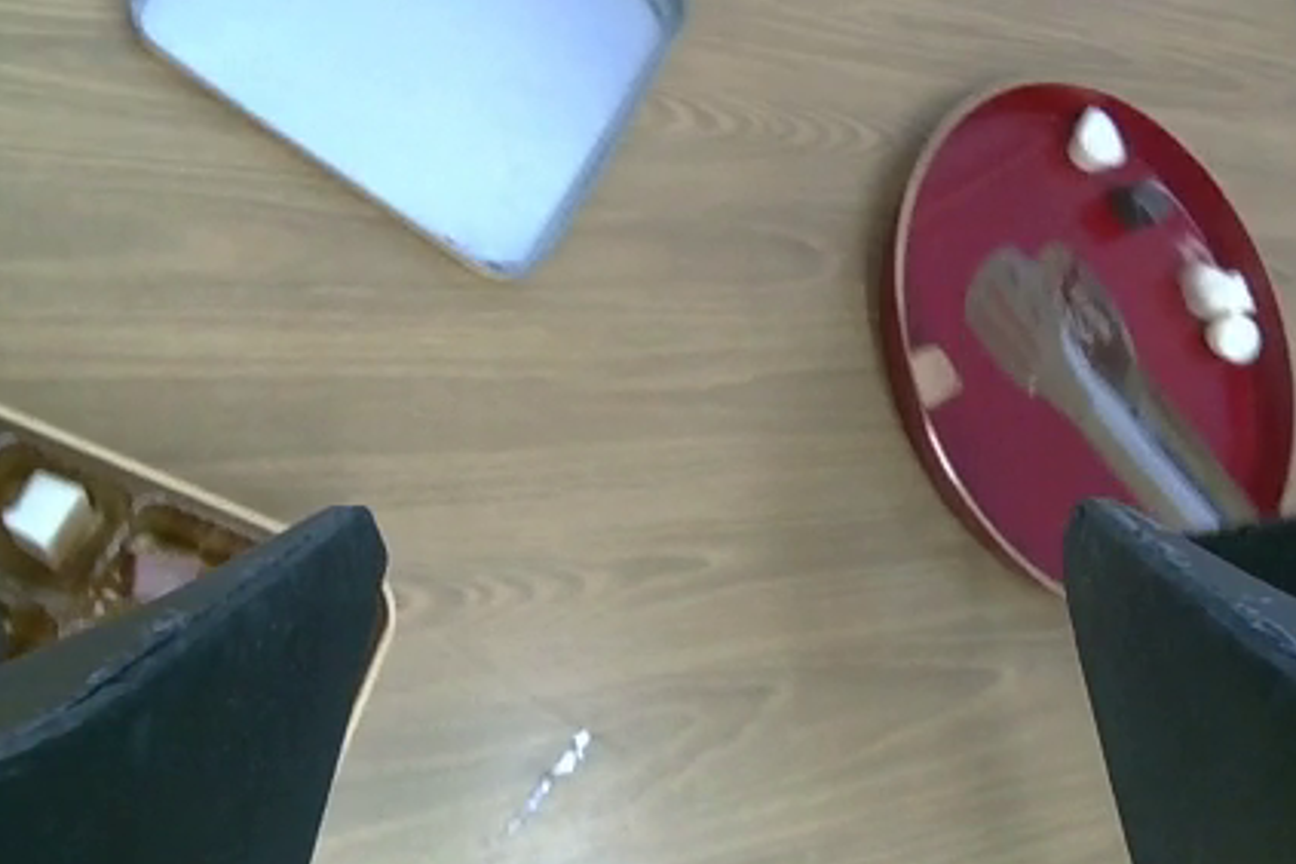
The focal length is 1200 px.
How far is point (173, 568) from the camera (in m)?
0.381
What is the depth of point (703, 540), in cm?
52.6
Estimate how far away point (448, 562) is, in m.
0.467
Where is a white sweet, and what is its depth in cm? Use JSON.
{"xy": [50, 519], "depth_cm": 36.7}
